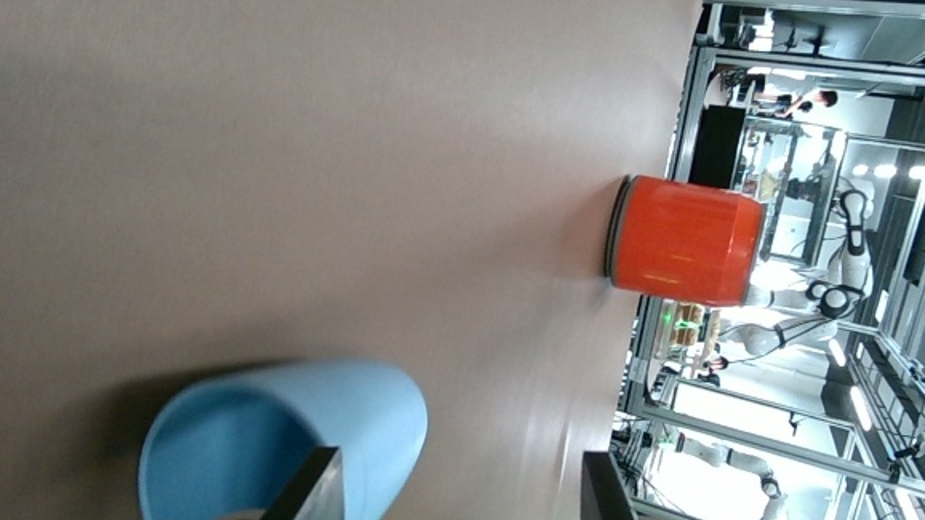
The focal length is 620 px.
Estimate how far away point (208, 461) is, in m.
0.221
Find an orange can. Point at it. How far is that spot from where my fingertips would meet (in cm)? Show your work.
Where the fingertips would meet: at (462, 500), depth ≈ 16.4 cm
Orange can: at (682, 242), depth ≈ 89.4 cm
Ahead = object depth - fingertip depth = 89.4 - 16.4 = 73.0 cm
Right of the fingertips ≈ 27.2 cm
Down from the fingertips ≈ -9.6 cm
Distance = √(ahead² + right² + down²) = √(73.0² + 27.2² + (-9.6)²) = 78.5 cm
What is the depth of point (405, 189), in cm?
34.5
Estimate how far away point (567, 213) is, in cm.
68.5
